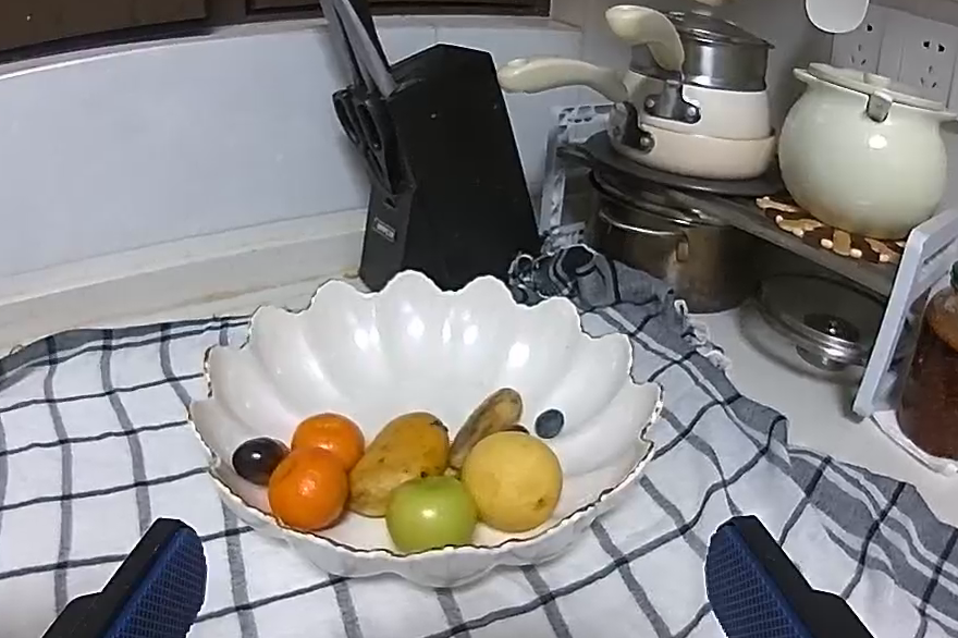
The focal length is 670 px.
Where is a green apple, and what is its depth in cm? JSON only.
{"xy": [432, 512], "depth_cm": 33.6}
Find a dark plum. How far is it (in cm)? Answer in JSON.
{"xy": [258, 459], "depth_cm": 36.9}
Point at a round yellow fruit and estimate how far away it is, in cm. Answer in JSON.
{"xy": [514, 481], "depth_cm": 35.2}
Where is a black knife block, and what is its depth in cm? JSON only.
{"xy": [446, 169], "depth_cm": 57.0}
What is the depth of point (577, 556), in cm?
37.2
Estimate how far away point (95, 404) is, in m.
0.475
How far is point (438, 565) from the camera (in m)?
0.298
